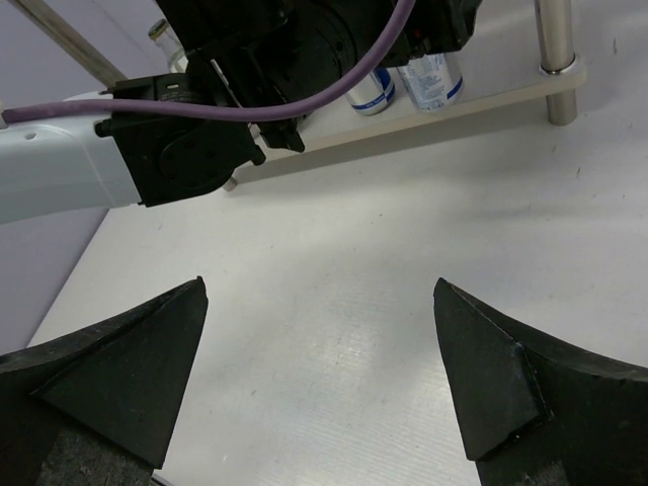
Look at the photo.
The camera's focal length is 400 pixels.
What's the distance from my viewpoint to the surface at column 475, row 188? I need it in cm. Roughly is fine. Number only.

40

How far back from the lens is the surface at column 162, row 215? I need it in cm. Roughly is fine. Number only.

70

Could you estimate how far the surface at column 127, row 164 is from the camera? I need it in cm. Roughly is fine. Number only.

23

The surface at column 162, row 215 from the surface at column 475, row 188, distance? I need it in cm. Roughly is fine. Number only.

53

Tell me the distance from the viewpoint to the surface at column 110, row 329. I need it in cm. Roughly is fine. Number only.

10

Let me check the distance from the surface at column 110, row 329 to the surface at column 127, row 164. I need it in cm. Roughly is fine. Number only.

16

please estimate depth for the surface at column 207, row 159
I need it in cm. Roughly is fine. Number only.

24

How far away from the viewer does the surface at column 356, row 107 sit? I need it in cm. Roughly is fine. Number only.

43

